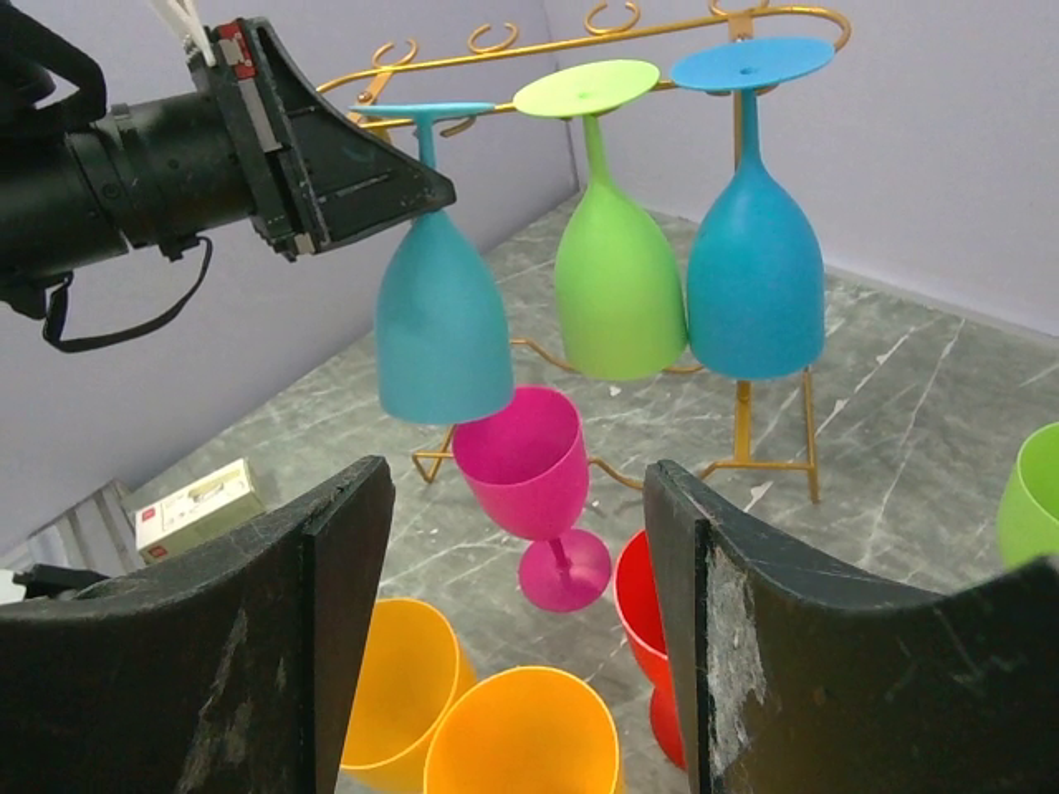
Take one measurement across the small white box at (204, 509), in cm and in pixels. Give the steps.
Real size ≈ 11.2 cm
Endpoints: (138, 543), (253, 485)
Size in pixels = √((253 − 138)² + (543 − 485)²) = 129 px
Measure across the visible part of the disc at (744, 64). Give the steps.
Real size ≈ 7.3 cm
Endpoints: (670, 74), (833, 54)
Size in pixels = √((833 − 670)² + (74 − 54)²) = 164 px
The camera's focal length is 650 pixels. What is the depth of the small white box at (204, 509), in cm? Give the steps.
Depth = focal length × real size / size in pixels = 650 × 11.2 / 129 = 56.4 cm
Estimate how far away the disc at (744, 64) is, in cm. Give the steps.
Depth = focal length × real size / size in pixels = 650 × 7.3 / 164 = 28.9 cm
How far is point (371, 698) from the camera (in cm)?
35.7
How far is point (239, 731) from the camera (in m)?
0.077
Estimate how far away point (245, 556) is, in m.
0.087
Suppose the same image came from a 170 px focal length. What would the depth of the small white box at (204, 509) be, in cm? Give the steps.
Depth = focal length × real size / size in pixels = 170 × 11.2 / 129 = 14.8 cm
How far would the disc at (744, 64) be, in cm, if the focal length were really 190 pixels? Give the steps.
Depth = focal length × real size / size in pixels = 190 × 7.3 / 164 = 8.5 cm
